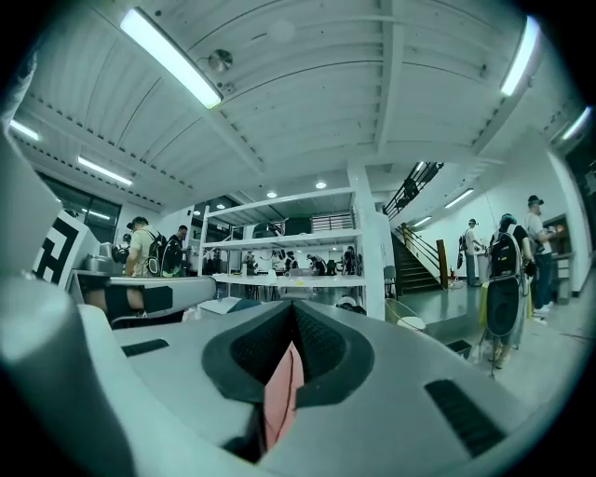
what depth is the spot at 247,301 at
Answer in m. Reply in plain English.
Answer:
The spot at 247,301 lies at roughly 1.28m from the camera.
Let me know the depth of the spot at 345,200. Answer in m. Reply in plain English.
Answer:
Along the camera's viewing axis, the spot at 345,200 is 1.42m out.
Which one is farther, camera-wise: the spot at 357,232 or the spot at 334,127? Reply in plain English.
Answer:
Of the two, the spot at 357,232 and the spot at 334,127, the farther is the spot at 334,127.
